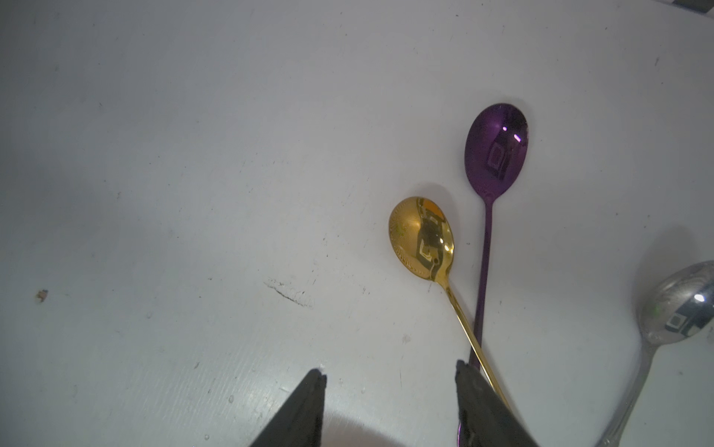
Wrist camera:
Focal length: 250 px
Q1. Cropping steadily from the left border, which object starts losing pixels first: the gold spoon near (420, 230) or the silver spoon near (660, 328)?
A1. The gold spoon

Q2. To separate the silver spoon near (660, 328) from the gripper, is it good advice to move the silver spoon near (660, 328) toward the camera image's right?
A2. Yes

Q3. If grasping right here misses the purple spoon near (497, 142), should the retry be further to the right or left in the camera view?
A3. Right

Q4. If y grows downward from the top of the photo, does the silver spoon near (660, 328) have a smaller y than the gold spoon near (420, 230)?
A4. No

